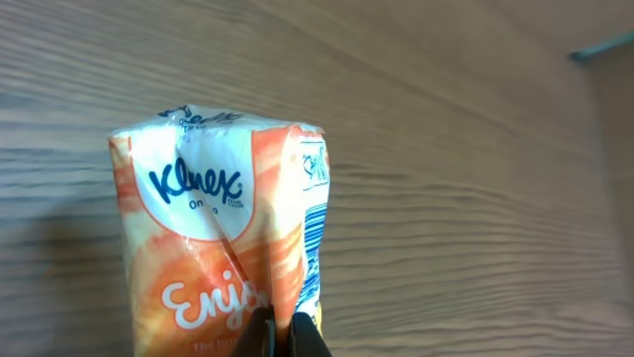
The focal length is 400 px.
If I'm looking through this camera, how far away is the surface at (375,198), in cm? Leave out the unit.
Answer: 30.1
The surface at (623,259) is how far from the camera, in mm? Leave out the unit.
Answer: 594
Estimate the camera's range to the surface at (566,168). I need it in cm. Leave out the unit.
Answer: 53.5
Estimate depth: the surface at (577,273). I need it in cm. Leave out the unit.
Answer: 49.2
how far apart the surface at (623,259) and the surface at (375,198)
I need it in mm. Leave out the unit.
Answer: 499
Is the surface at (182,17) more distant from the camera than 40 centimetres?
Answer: no
